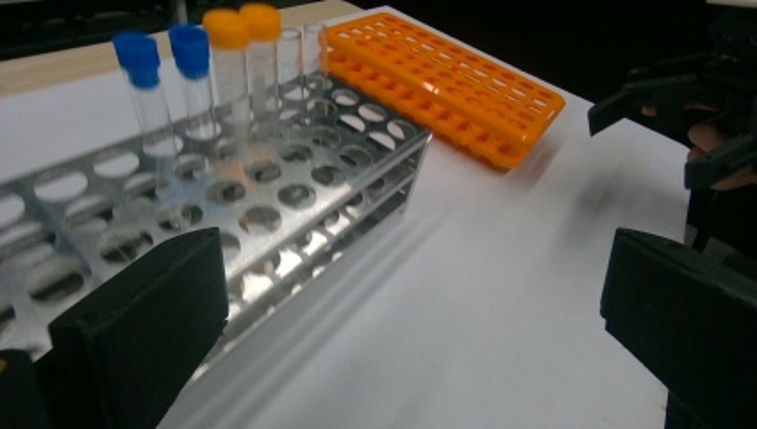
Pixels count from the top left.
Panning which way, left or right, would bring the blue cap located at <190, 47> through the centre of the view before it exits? left
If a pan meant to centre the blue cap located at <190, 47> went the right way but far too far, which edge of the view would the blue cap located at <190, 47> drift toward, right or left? right
